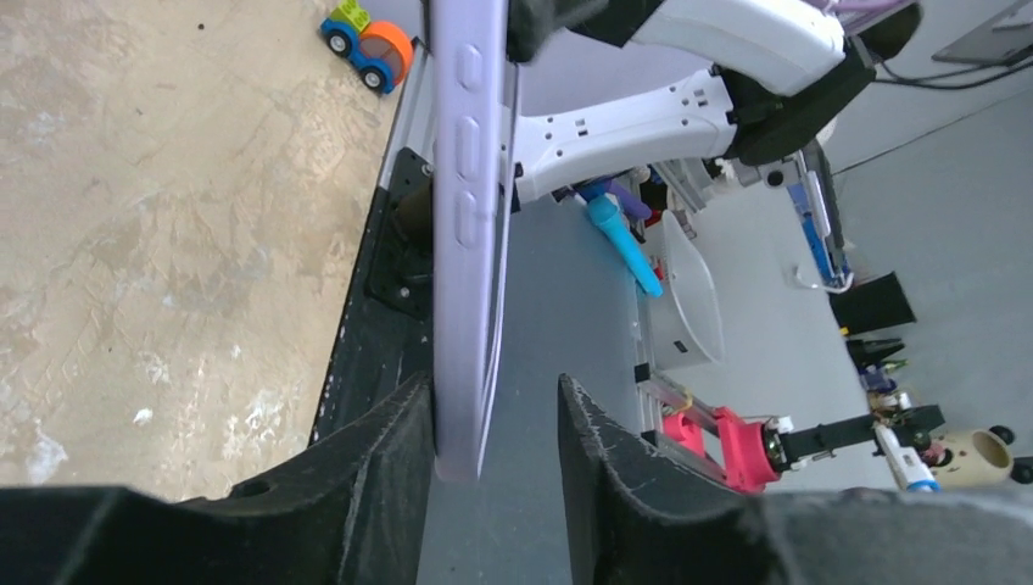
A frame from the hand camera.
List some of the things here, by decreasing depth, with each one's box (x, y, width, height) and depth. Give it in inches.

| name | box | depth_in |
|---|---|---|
| beige mug | [929, 430, 85, 60] | 73.3 |
| white plastic bin | [643, 211, 82, 159] | 42.7 |
| toy car | [320, 0, 93, 95] | 22.2 |

